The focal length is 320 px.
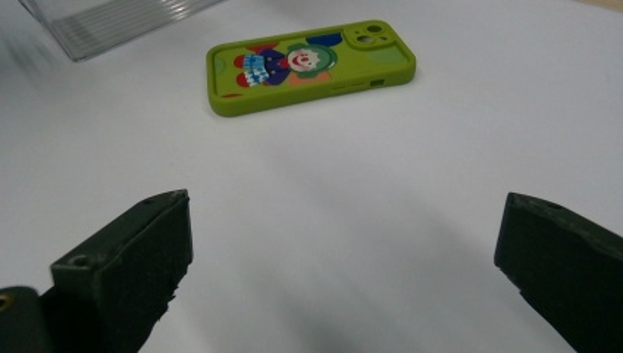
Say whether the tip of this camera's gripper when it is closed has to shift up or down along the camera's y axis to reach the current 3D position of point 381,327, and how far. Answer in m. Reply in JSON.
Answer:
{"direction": "down", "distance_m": 0.057}

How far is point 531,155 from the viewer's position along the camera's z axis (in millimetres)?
186

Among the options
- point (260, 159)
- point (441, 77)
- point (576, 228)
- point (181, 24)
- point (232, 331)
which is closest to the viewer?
point (576, 228)

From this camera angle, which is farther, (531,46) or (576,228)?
(531,46)

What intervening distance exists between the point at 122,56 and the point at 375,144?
238 millimetres

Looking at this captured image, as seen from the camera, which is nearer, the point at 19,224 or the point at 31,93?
the point at 19,224

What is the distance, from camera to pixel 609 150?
0.605 feet

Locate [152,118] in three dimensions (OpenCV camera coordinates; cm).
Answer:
(-11.4, -4.2, 22.8)

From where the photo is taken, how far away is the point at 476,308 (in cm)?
13.7

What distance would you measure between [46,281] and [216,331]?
0.09 metres

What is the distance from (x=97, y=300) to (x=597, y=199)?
0.22 metres

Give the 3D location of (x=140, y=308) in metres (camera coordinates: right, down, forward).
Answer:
(-0.035, 0.027, 0.065)

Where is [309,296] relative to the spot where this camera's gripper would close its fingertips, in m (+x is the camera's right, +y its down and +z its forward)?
(-0.010, 0.048, 0.033)

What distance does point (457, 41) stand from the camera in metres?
0.26

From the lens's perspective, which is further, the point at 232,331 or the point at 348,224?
the point at 348,224

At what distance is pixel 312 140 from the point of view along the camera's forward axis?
205 mm

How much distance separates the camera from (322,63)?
0.24m

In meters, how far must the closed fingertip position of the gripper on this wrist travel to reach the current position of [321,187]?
0.07

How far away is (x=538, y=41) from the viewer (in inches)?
10.09

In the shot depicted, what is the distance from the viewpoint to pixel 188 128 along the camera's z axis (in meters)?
0.22

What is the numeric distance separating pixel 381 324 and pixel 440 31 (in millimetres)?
248

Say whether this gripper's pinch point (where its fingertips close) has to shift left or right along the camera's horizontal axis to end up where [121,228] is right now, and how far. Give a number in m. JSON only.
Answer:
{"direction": "left", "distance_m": 0.048}

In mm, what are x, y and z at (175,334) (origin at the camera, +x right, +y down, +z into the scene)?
(-59, 69, 138)

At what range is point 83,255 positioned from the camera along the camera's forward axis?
0.06 m

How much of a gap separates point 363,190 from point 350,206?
0.01m

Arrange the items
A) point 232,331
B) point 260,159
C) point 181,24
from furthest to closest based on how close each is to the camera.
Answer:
point 181,24 → point 260,159 → point 232,331

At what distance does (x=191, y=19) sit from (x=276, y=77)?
15.3 centimetres
